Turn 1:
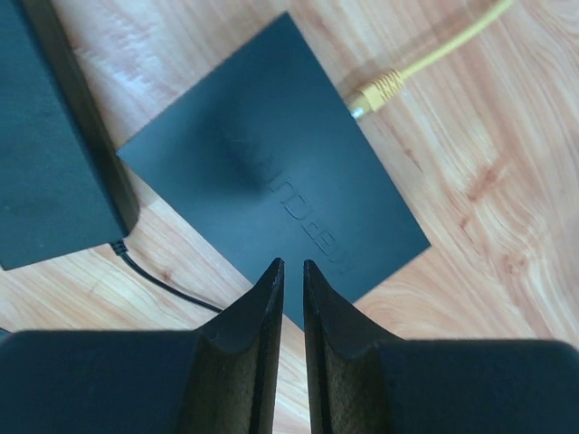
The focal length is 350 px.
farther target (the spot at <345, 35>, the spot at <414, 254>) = spot at <414, 254>
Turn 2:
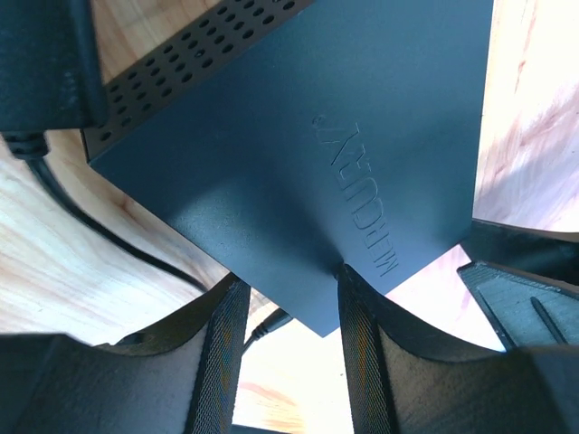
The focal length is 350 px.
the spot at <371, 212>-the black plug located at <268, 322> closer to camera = spot at <371, 212>
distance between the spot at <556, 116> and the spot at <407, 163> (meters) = 0.146
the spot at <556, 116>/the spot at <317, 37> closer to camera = spot at <317, 37>
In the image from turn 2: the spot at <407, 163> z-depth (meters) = 0.116
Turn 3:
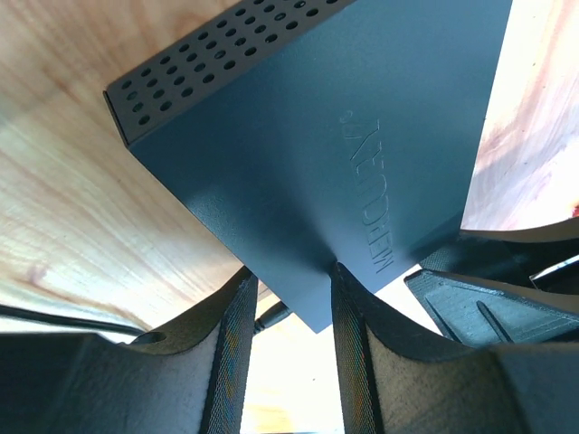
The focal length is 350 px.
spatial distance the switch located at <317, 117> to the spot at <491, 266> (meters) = 0.185
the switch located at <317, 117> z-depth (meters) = 0.084
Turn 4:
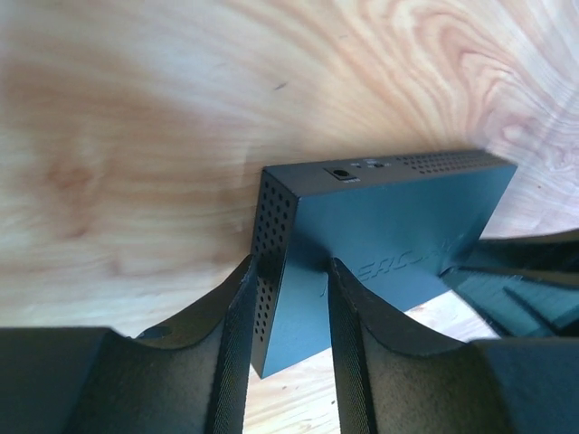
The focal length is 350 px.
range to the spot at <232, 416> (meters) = 0.093
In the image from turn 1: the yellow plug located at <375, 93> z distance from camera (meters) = 0.182
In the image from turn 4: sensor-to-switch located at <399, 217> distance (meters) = 0.158
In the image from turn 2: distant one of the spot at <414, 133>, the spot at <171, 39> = spot at <414, 133>
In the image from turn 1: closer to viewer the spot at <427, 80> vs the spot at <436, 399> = spot at <436, 399>
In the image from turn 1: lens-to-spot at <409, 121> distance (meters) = 0.211
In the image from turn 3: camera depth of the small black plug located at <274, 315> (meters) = 0.185
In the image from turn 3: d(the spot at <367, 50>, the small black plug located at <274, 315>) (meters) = 0.141
